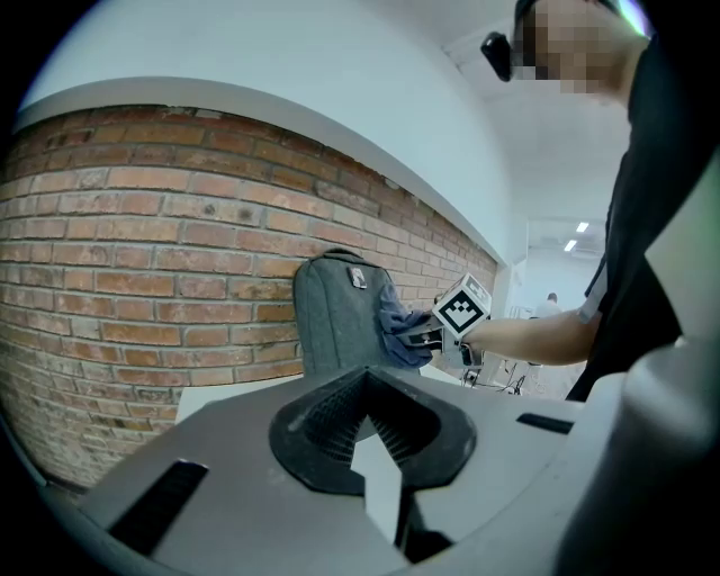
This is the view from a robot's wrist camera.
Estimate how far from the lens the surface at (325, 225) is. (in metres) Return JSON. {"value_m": 0.457}
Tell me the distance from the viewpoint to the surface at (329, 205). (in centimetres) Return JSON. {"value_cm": 45.0}
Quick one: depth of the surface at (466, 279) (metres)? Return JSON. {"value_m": 0.242}
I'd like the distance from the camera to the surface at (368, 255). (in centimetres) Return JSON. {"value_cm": 56.4}
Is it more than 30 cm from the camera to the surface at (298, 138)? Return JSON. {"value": true}
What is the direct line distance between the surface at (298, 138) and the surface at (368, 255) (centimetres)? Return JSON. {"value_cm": 41.0}
